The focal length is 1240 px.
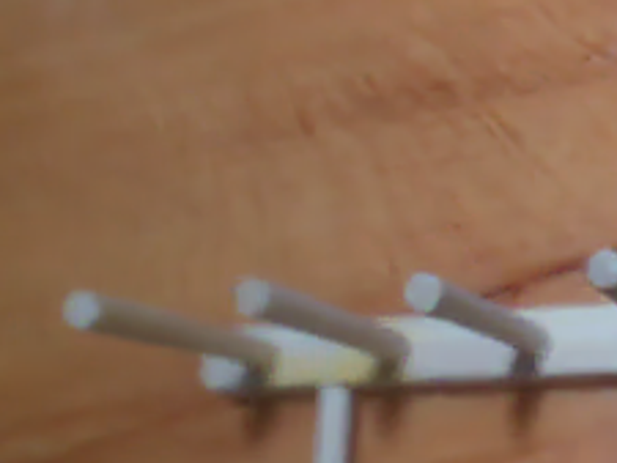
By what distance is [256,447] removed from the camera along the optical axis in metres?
0.405

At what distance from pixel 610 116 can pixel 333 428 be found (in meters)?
0.129

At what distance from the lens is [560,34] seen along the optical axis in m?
0.396

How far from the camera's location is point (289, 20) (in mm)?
442

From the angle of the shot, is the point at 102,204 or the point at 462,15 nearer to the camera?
the point at 462,15

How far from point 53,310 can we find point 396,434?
13.4 centimetres

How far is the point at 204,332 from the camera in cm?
34.1

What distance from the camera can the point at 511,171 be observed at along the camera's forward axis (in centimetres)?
39.1

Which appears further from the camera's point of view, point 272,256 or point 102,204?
point 102,204

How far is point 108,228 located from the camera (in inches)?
17.75

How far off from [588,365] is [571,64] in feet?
0.336

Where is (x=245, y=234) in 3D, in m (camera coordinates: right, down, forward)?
(-0.021, 0.001, 0.427)

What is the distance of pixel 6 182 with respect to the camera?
0.475 metres

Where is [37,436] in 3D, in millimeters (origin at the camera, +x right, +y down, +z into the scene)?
(-87, 68, 440)

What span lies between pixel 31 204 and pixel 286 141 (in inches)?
3.86

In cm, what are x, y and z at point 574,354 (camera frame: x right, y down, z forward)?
(7.5, 3.6, 35.0)

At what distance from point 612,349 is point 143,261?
0.563ft

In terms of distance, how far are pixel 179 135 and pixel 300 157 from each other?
4.8 centimetres

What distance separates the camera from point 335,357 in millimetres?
376

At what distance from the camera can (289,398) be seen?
0.404m
